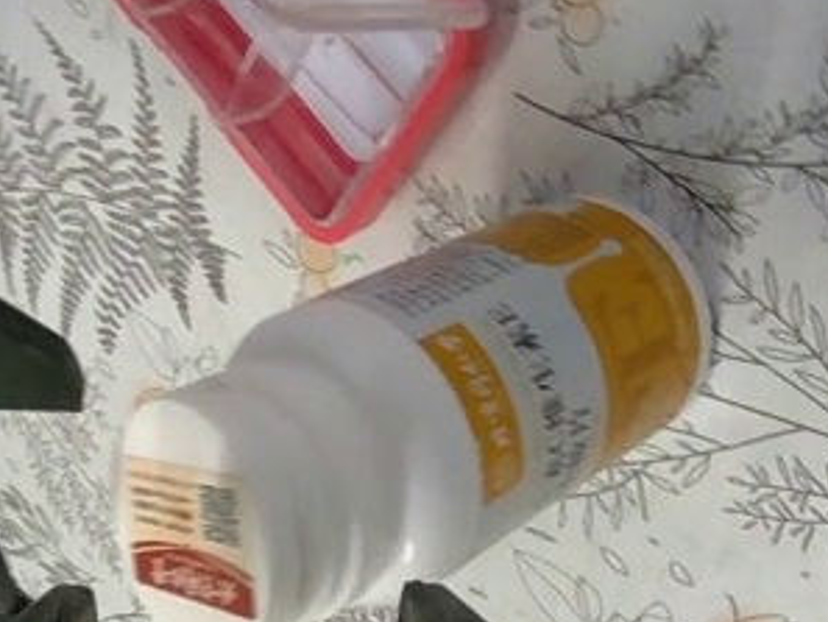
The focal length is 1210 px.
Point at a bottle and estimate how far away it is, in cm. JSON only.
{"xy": [427, 433], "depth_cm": 17.4}
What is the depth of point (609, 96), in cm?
22.0
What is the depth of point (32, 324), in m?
0.19
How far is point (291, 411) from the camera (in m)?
0.17
